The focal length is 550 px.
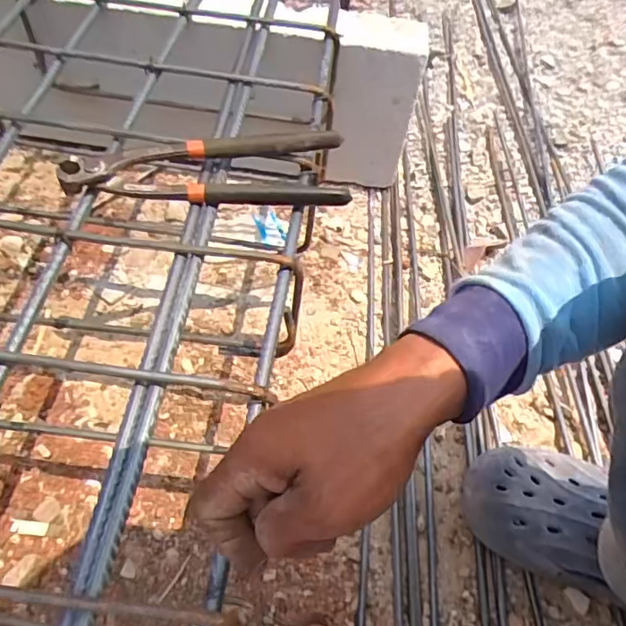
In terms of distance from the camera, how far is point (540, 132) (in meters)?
0.88

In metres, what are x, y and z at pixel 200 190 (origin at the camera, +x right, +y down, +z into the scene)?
(-0.088, -0.096, 0.435)

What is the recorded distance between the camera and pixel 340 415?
243 millimetres

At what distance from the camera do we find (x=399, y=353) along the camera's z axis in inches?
10.39

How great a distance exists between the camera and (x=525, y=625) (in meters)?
0.47

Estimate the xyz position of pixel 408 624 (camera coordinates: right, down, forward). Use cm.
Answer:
(7.9, 25.8, 45.8)

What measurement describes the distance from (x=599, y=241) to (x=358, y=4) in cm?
103.3

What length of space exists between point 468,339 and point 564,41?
1067mm

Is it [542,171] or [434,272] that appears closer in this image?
[434,272]

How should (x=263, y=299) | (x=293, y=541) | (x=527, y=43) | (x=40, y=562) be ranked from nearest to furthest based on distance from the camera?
(x=293, y=541)
(x=40, y=562)
(x=263, y=299)
(x=527, y=43)

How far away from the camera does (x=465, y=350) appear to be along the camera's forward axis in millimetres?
252

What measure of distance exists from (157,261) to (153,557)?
0.34m

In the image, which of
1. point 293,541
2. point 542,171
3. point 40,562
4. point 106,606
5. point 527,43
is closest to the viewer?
point 293,541

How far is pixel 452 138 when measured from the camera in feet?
2.81

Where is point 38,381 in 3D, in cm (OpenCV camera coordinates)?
(-27.8, 6.9, 56.3)

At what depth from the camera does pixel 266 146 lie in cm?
45.8

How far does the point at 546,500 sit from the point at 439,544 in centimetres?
10.2

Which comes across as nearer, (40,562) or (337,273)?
(40,562)

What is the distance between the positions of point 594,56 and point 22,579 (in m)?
1.18

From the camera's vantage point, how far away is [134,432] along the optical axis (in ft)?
1.10

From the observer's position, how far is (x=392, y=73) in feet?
2.13

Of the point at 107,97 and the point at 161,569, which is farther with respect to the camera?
the point at 107,97

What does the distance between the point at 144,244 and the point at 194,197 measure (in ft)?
0.20
